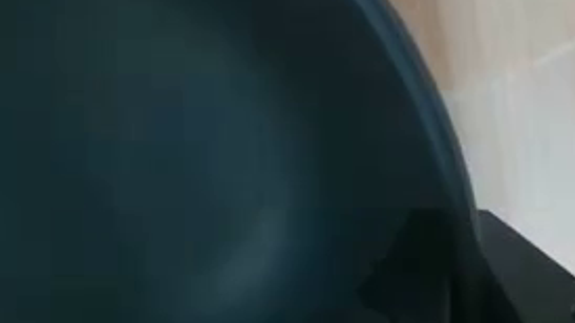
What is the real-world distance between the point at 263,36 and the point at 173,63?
2.0 centimetres

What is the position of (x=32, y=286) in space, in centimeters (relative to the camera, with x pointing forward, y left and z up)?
(15.9, 5.4, -2.7)

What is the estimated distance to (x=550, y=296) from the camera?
73mm

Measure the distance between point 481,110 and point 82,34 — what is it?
0.284 feet

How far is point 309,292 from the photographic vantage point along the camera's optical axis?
145 mm

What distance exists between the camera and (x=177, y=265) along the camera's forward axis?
0.154 metres

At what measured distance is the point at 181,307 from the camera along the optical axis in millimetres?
155

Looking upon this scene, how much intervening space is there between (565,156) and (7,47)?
0.123 m

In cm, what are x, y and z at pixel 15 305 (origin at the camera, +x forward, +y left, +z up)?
(16.1, 5.8, -3.1)

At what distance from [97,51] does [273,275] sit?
0.190ft

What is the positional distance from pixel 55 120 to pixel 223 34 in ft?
0.133

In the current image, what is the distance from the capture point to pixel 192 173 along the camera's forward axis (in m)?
0.147

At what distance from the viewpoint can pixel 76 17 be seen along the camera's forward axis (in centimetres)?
13.8

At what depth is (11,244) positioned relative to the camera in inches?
6.21

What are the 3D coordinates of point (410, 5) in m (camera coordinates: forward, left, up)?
(0.145, -0.027, 0.034)

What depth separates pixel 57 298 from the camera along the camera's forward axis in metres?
0.159

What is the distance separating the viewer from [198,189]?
14.8 centimetres

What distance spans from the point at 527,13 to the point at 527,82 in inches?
0.63
